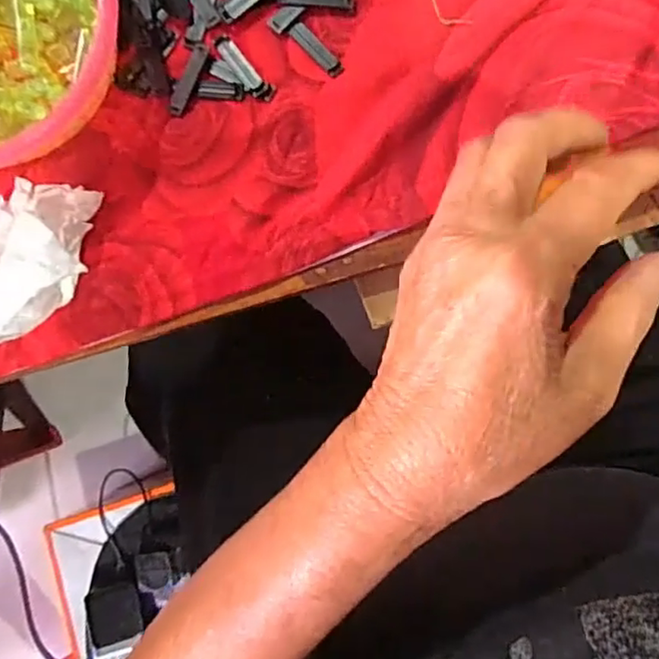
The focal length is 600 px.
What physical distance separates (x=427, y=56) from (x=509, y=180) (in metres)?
0.20

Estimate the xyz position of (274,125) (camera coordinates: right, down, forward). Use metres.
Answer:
(-0.030, -0.124, 0.362)

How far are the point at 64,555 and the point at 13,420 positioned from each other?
247 millimetres

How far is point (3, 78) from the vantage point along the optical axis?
1.179 ft

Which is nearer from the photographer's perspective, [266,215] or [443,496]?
[443,496]

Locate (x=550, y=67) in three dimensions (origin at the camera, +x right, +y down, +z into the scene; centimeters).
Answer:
(13.8, -16.2, 34.5)

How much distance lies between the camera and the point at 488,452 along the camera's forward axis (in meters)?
0.19

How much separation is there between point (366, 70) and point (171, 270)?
0.17 m

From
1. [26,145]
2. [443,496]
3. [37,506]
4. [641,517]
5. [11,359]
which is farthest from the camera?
[37,506]

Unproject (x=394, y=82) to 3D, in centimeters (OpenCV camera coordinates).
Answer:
(4.2, -15.2, 35.5)

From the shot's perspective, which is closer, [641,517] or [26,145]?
[641,517]

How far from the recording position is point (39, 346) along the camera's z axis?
0.36m

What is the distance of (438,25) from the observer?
35.2cm

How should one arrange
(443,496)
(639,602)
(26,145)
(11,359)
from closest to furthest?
(443,496) < (639,602) < (26,145) < (11,359)

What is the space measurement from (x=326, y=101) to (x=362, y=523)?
0.26 metres

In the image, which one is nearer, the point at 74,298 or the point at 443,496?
the point at 443,496

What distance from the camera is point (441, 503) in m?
0.20

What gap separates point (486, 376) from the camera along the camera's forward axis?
0.593ft

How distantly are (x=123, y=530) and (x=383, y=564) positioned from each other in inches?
23.32

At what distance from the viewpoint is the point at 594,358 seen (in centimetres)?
18.9

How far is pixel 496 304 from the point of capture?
0.579 ft

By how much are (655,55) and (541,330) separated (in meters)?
0.27

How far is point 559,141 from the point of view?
20.2 centimetres
